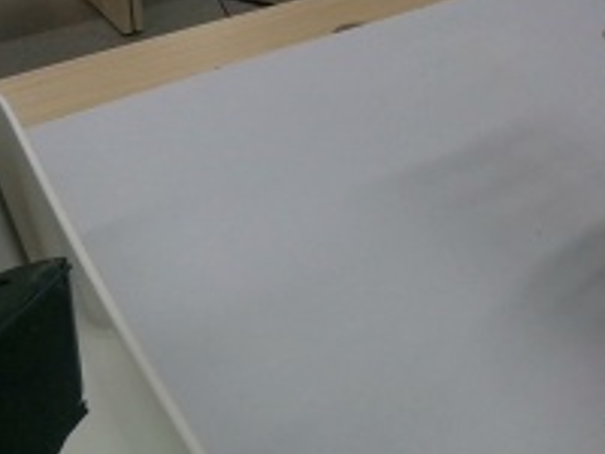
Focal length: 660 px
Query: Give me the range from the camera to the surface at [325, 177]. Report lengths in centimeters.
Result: roughly 38.9 cm
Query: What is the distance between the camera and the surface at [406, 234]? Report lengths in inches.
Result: roughly 14.1 in
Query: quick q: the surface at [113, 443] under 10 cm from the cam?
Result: no
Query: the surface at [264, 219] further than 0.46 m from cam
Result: no
